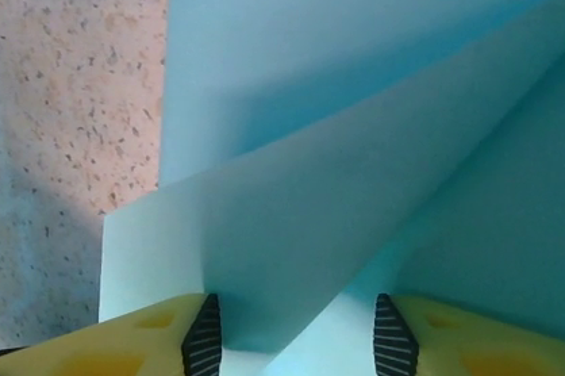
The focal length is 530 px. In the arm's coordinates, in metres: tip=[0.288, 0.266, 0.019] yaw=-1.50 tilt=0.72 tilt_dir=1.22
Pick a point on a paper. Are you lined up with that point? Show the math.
Paper: at (418, 42)
Spot straight below the gripper: (313, 308)
Gap right in the picture ≈ 0.016 m
Gap up in the picture ≈ 0.048 m
Picture right, in the arm's axes = (cos(yaw), sin(yaw)) = (cos(-1.50), sin(-1.50)) = (0.071, -0.997)
Picture up, in the arm's axes = (-sin(yaw), cos(yaw)) = (0.997, 0.071)
Move = gap right × picture right + gap up × picture up = 0.016 × (0.071, -0.997) + 0.048 × (0.997, 0.071) = (0.049, -0.013) m
New position = tip + move = (0.288, 0.266) + (0.049, -0.013) = (0.337, 0.253) m
Distance to move = √(0.049² + (-0.013)²) = 0.051 m
Lined up (within 0.02 m)? 0.051 ≥ 0.02, so no
